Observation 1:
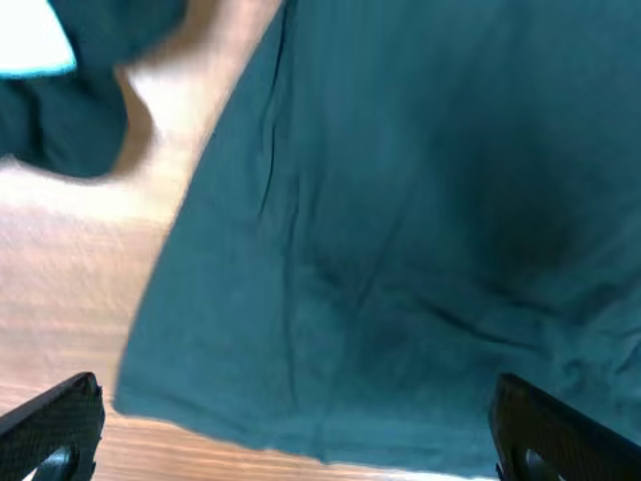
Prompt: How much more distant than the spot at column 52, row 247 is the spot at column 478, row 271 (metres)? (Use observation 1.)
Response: Approx. 0.050 m

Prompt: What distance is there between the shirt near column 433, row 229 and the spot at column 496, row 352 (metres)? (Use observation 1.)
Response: Approx. 0.113 m

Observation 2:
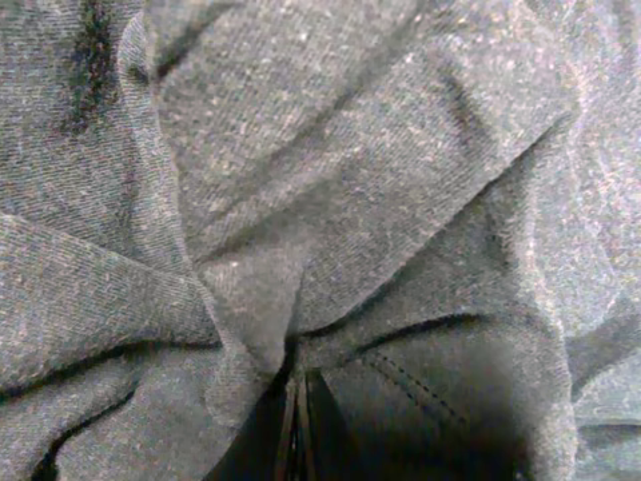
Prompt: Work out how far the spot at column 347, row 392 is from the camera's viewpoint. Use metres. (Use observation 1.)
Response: Approx. 0.312 m

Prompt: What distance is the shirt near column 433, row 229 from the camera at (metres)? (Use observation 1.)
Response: Approx. 0.276 m

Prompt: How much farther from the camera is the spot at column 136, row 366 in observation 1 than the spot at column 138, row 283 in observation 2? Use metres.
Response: 0.188 m

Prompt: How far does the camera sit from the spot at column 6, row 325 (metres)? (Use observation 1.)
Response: Approx. 0.254 m

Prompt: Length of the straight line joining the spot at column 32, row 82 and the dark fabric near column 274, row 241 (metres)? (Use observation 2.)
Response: Approx. 0.056 m

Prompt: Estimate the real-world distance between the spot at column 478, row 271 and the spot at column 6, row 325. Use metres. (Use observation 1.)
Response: Approx. 0.302 m

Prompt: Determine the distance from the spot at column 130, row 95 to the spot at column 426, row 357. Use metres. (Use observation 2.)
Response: Approx. 0.088 m

